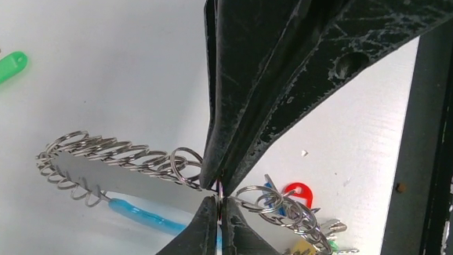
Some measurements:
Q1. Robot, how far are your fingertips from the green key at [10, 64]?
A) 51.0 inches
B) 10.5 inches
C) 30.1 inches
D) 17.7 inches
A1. B

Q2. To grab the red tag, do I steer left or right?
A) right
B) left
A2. A

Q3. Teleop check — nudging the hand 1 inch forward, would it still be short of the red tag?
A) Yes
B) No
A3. A

